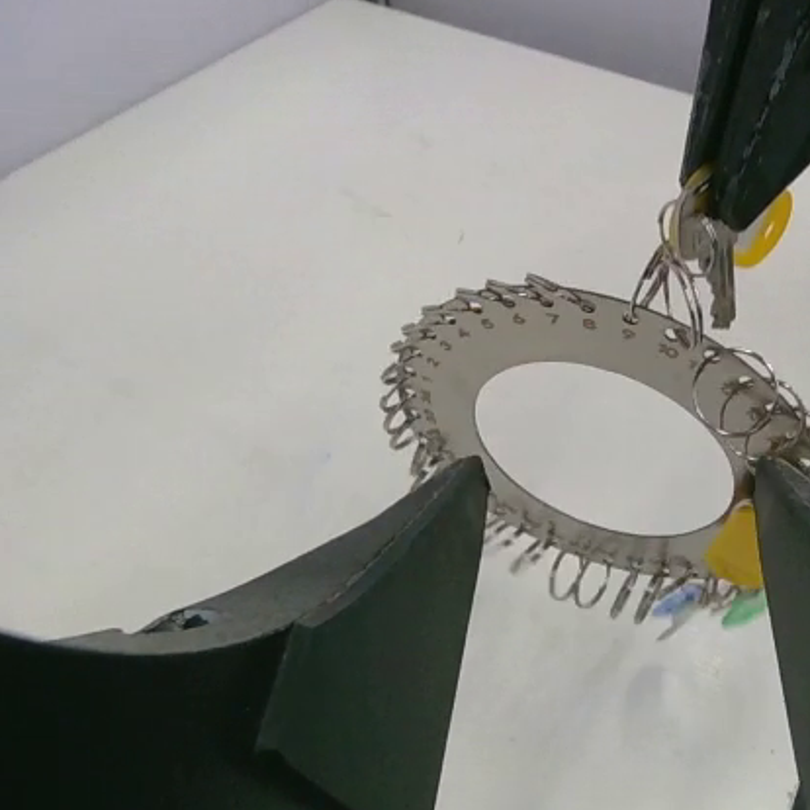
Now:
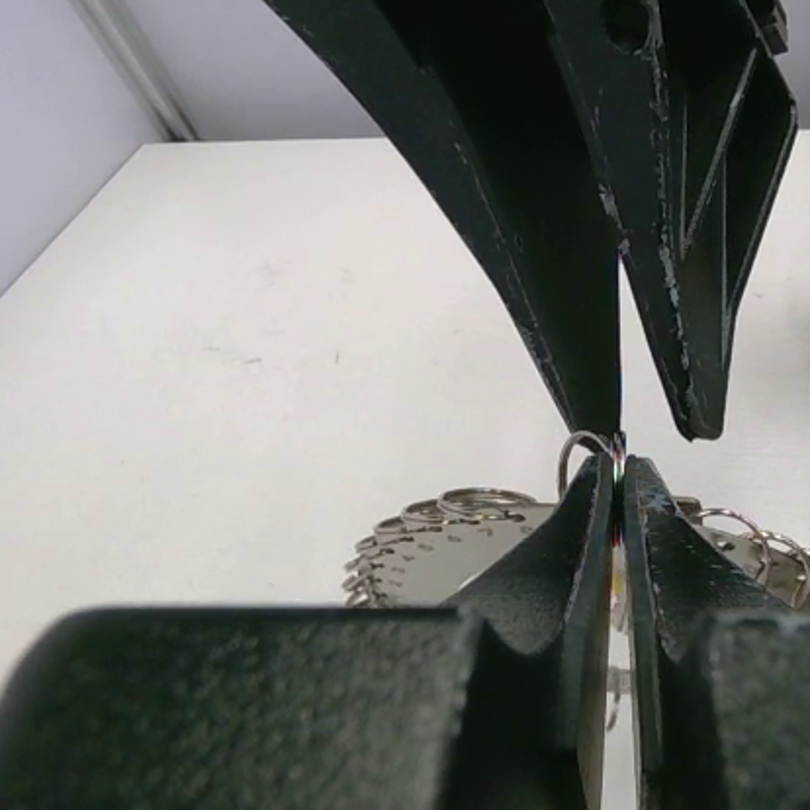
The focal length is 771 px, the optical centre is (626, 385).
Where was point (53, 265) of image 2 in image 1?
[226, 72]
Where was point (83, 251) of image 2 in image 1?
[256, 68]
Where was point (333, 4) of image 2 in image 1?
moved
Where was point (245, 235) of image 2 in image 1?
[408, 102]
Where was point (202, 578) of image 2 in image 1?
[277, 388]
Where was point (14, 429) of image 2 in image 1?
[148, 202]
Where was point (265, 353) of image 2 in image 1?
[395, 210]
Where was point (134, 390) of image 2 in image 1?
[265, 203]
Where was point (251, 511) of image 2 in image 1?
[340, 345]
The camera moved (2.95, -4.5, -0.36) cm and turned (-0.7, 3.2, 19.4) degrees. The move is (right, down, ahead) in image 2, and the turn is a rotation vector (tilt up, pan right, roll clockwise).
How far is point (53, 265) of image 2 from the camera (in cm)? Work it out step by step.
In image 1: (226, 72)
Lens distortion: too large to triangulate
Depth by eye ≈ 68.7 cm
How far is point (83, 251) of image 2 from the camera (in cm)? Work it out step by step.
In image 1: (256, 68)
Lens distortion: too large to triangulate
Depth by eye ≈ 69.6 cm
